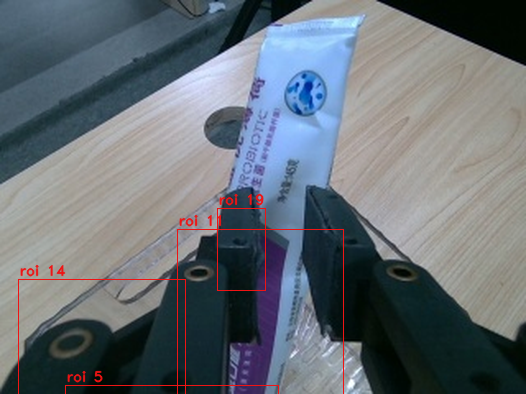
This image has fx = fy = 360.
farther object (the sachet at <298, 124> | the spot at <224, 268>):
The sachet at <298, 124>.
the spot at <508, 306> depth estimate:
22.3 cm.
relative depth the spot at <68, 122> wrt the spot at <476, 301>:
90.8 cm.
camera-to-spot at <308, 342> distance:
21.0 cm.
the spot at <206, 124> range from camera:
30.6 cm.
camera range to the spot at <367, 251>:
7.6 cm.
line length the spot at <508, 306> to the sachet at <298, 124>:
21.0 cm.
